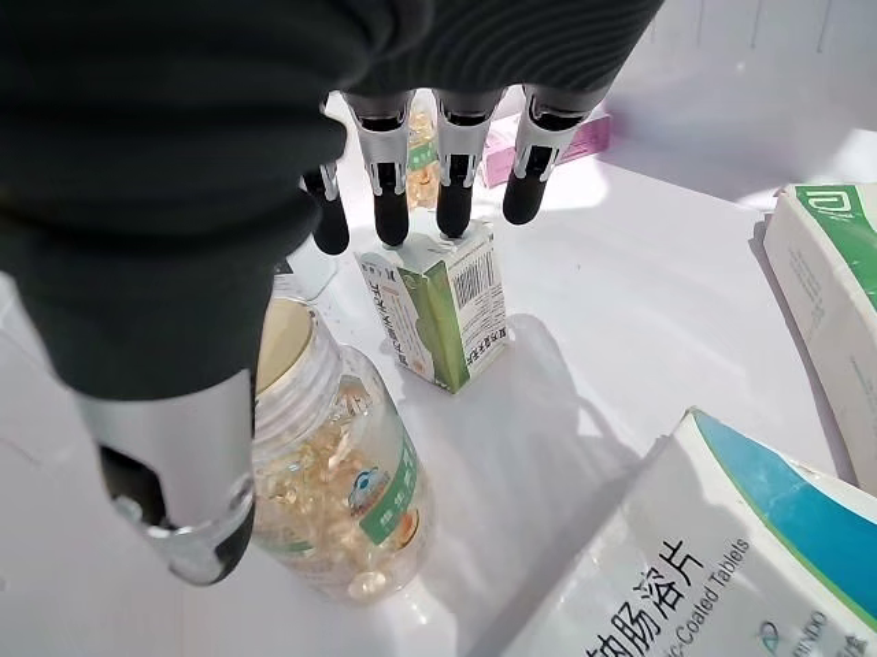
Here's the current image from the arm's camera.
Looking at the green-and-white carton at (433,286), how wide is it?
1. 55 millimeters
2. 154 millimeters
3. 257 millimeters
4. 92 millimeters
1
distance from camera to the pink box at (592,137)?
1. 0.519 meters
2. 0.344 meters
2
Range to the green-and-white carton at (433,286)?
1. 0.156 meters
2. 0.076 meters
1
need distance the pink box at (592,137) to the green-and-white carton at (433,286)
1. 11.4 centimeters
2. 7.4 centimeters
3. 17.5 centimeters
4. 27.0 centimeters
4
